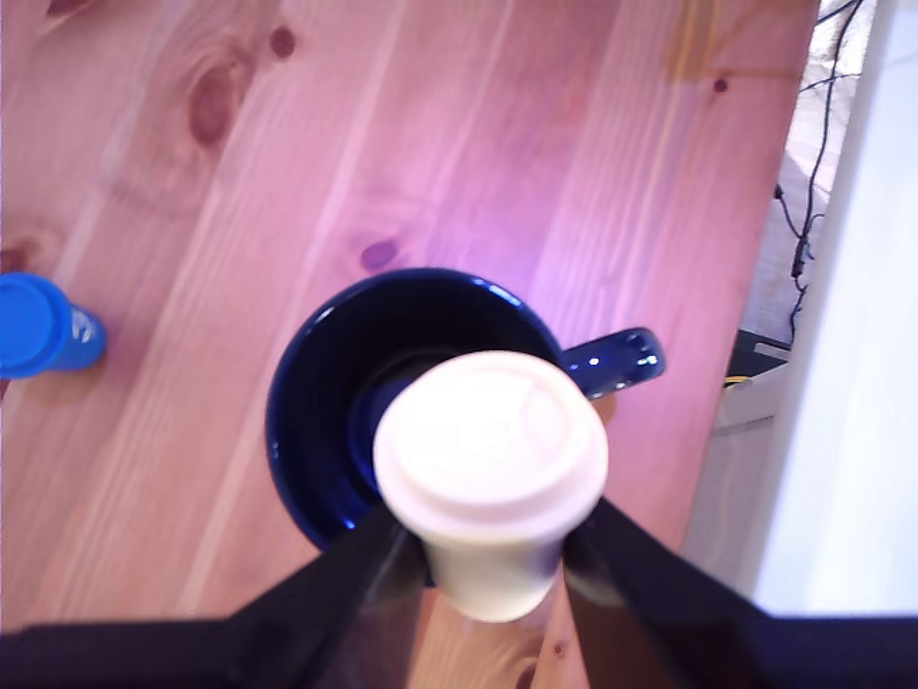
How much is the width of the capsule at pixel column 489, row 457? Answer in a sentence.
The real-world width of the capsule at pixel column 489, row 457 is close to 33 mm.

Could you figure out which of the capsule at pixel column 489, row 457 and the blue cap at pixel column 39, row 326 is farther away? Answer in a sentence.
Measured from the camera, the farther of the capsule at pixel column 489, row 457 and the blue cap at pixel column 39, row 326 is the blue cap.

